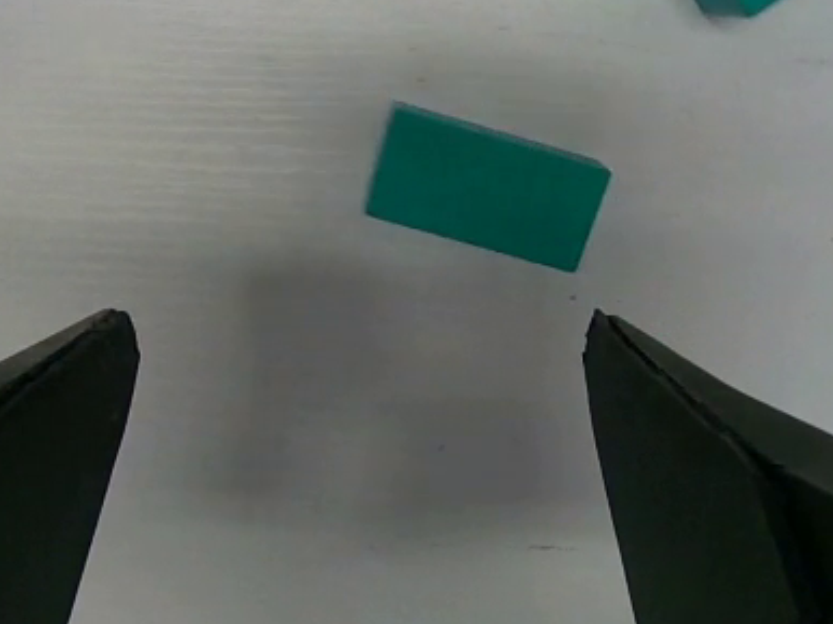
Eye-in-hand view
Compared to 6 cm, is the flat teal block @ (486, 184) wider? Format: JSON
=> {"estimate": false}
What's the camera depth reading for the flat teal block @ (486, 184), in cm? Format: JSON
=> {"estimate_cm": 18.5}
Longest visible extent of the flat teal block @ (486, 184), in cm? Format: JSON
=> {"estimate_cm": 5.0}
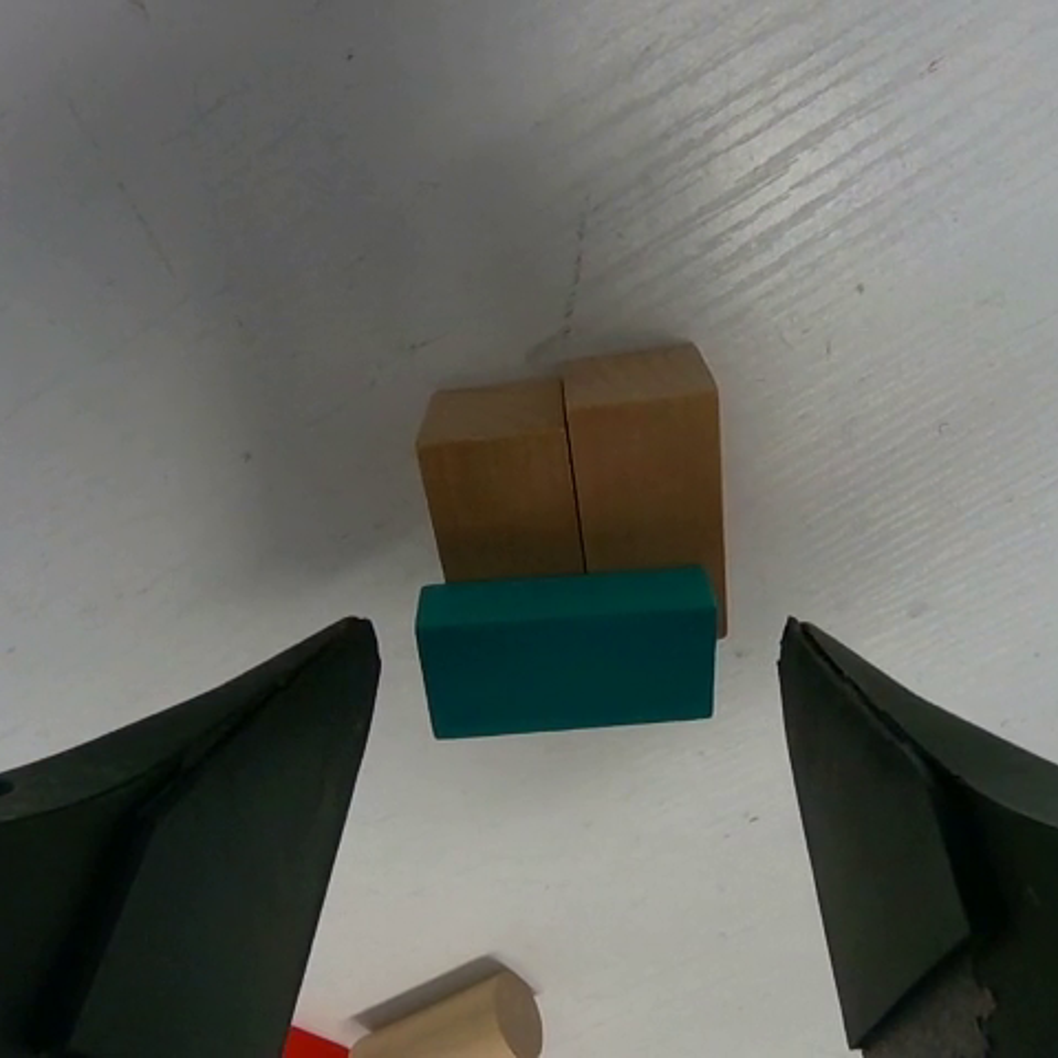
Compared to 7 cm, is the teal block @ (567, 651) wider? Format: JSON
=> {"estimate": false}
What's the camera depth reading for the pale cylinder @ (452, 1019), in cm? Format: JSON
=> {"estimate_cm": 23.4}
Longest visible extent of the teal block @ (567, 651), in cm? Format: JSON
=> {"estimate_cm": 4.9}
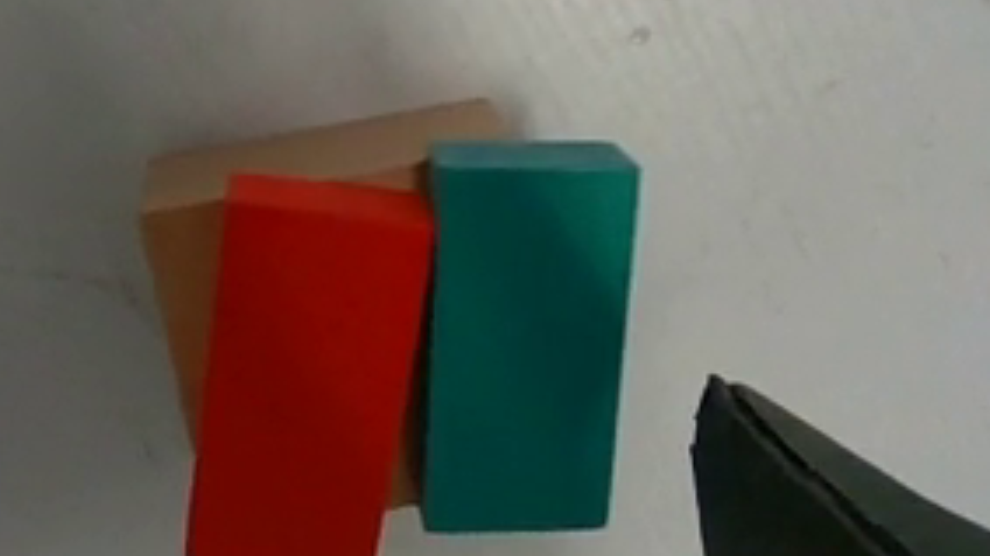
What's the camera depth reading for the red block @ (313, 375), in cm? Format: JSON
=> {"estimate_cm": 17.1}
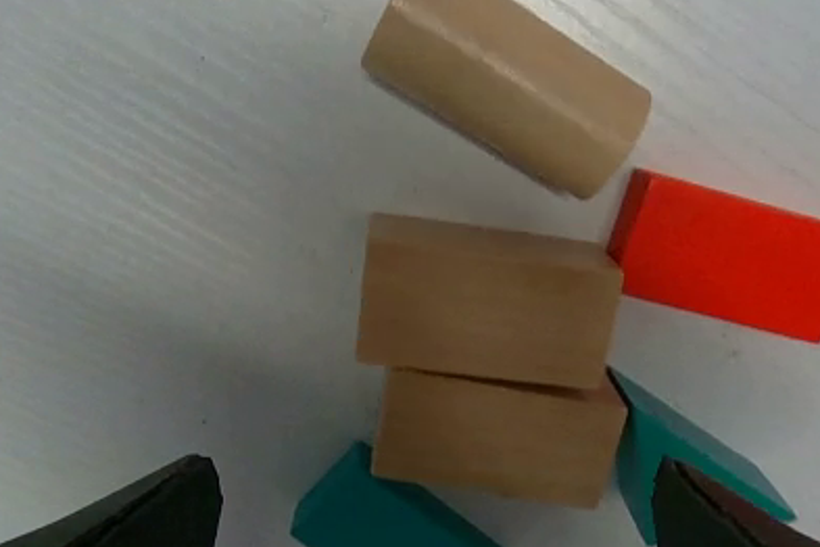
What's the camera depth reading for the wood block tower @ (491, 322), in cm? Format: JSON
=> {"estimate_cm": 15.9}
